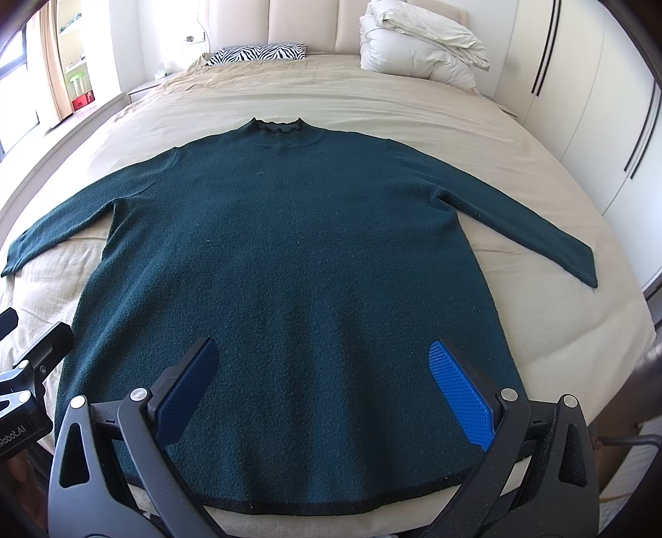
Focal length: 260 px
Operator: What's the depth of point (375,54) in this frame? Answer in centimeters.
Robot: 91.2 cm
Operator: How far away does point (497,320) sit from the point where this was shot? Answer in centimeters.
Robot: 22.3 cm
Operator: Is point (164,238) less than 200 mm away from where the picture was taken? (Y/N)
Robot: N
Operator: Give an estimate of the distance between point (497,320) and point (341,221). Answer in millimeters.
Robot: 205 mm
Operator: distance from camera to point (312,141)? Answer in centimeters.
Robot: 43.1 cm
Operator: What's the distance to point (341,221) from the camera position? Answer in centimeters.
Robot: 28.6 cm
